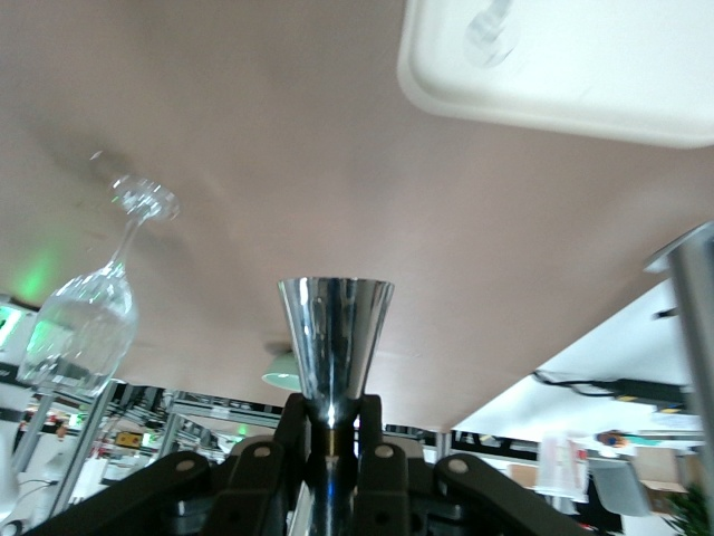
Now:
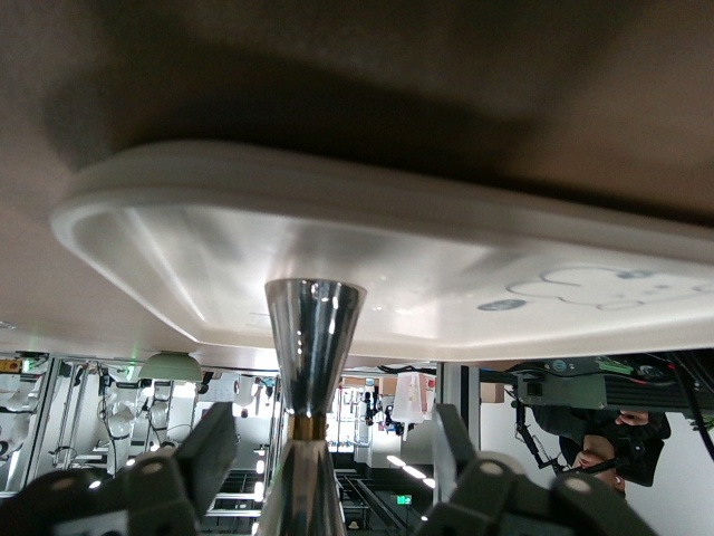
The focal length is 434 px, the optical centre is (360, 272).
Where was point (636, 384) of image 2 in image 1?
out of view
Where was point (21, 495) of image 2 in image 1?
on the gripper
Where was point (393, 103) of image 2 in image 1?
moved
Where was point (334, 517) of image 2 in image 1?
out of view
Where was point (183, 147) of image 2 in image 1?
out of view
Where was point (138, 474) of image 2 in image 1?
on the gripper
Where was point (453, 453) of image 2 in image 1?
on the gripper
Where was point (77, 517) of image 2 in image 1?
on the gripper
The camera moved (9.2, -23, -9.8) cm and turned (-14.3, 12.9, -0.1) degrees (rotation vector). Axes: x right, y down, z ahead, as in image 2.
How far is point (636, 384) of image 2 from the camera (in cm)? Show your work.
Same point in image 1: out of view, so can't triangulate
Estimated depth ≈ 43.4 cm
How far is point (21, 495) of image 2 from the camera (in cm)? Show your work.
Same point in image 1: it moves with the camera, so can't triangulate
Estimated depth ≈ 9.9 cm
